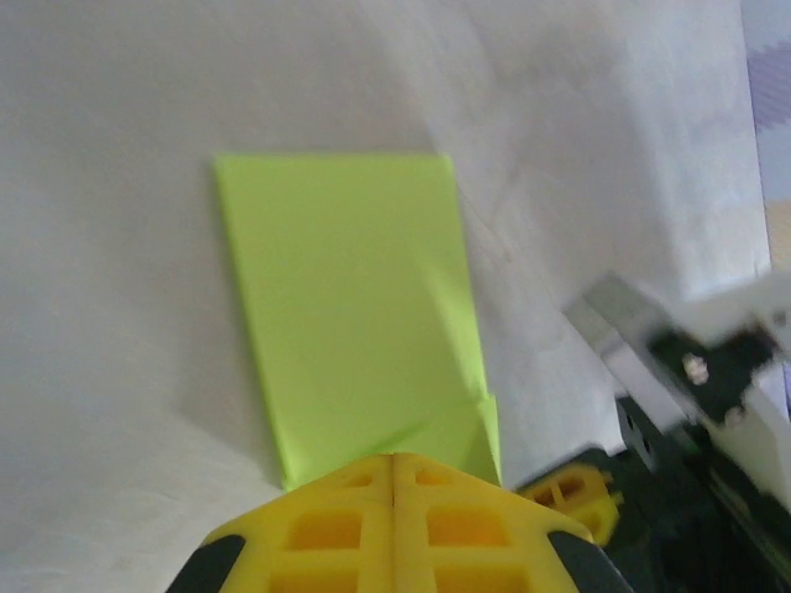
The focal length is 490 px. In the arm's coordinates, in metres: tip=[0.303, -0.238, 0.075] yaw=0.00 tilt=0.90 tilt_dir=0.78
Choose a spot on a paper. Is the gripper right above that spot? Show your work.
Paper: at (352, 298)
Going straight down, the gripper lands at: (257, 445)
Offset right in the picture ≈ 0.031 m
Offset up in the picture ≈ 0.044 m
Picture right, in the arm's axes = (cos(yaw), sin(yaw)) = (cos(0.00), sin(0.00)) = (1.000, 0.000)
Picture up, in the arm's axes = (-sin(yaw), cos(yaw)) = (0.000, 1.000)
Move = offset right × picture right + offset up × picture up = 0.031 × (1.000, 0.000) + 0.044 × (0.000, 1.000) = (0.031, 0.044) m
Target = tip + move = (0.303, -0.238) + (0.031, 0.044) = (0.334, -0.194) m
Length of the move = √(0.031² + 0.044²) = 0.054 m
Lined up (within 0.02 m)? 0.054 ≥ 0.02, so no
